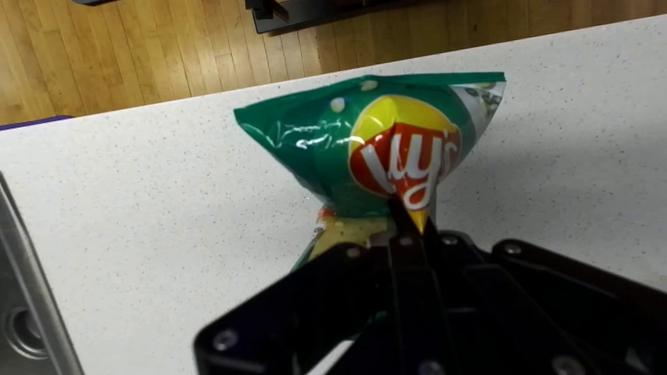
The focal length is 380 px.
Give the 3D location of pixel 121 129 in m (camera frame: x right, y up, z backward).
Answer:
(-0.255, 0.070, -0.455)

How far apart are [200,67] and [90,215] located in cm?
89.0

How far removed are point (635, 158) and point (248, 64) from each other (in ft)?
3.550

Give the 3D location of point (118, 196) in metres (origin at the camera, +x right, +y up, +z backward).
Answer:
(-0.273, -0.009, -0.478)

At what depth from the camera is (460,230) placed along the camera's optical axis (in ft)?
1.449

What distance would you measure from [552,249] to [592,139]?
0.128 metres

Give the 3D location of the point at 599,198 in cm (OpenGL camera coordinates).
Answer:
(28.2, -1.1, -41.1)

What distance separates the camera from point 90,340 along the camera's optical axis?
0.540 m

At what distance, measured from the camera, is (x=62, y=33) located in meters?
1.304

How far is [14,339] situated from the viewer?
0.563 meters

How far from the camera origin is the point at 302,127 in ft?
0.466

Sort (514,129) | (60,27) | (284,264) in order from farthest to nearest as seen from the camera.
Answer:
(60,27), (284,264), (514,129)

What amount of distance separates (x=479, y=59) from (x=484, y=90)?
0.897 ft

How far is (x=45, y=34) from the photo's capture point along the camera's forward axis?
131.4 cm

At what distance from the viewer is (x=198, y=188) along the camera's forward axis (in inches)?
18.25

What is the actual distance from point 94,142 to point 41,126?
6.8cm

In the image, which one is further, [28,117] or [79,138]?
[28,117]

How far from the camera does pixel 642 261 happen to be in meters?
0.422

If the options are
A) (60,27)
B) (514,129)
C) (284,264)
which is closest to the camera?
(514,129)

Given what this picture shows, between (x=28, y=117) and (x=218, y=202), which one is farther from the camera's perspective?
(x=28, y=117)

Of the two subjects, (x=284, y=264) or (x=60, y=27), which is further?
(x=60, y=27)

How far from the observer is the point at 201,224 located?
18.73 inches

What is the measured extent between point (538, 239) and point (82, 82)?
1.499 m
